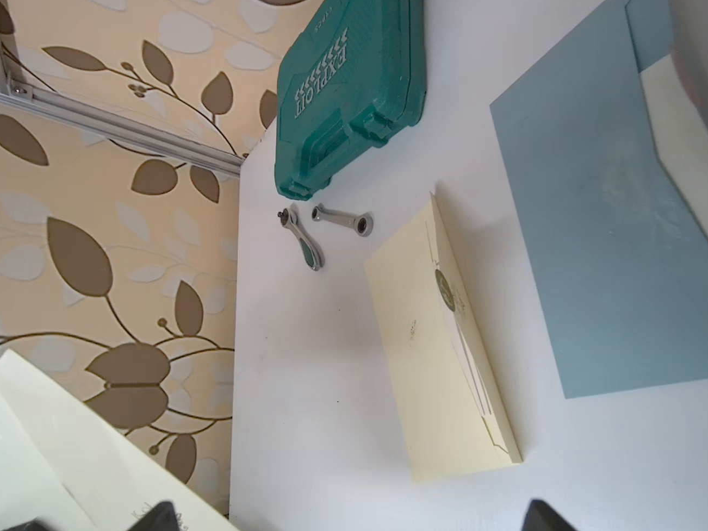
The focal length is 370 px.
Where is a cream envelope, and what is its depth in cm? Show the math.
Position in the image: (458, 433)
Endpoints: (390, 238), (468, 472)
Span in pixels = sqrt((468 - 390)^2 + (472 - 238)^2) = 247 px
Physical span ≈ 21.4 cm
Distance = focal length * physical span / span in pixels = 370 * 21.4 / 247 = 32.1 cm
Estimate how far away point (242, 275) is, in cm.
75.5
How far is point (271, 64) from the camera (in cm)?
61.9
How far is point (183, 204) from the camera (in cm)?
80.7
